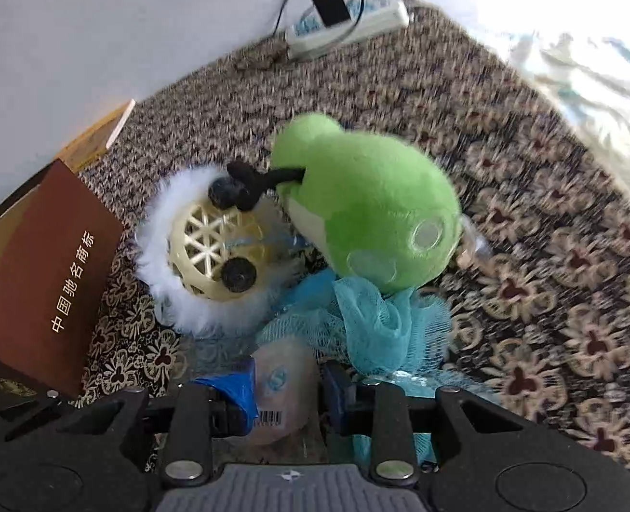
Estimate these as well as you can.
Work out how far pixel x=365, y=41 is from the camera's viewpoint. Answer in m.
0.418 m
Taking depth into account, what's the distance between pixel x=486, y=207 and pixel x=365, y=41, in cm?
33.2 cm
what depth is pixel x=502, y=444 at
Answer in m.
0.057 m
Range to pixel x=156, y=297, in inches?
7.2 in
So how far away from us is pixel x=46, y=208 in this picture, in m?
0.254 m
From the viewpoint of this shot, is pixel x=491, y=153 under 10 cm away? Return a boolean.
false
